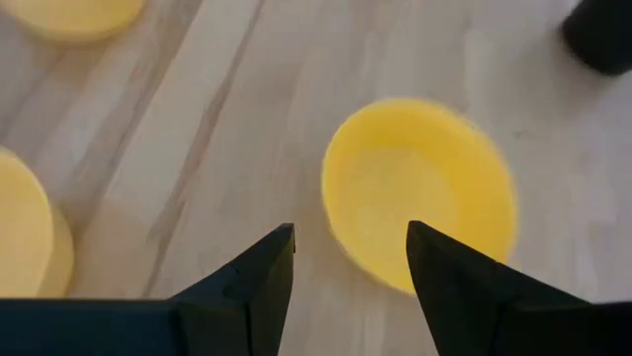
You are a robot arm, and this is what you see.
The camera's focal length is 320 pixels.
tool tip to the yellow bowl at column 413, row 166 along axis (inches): 5
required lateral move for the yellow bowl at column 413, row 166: right
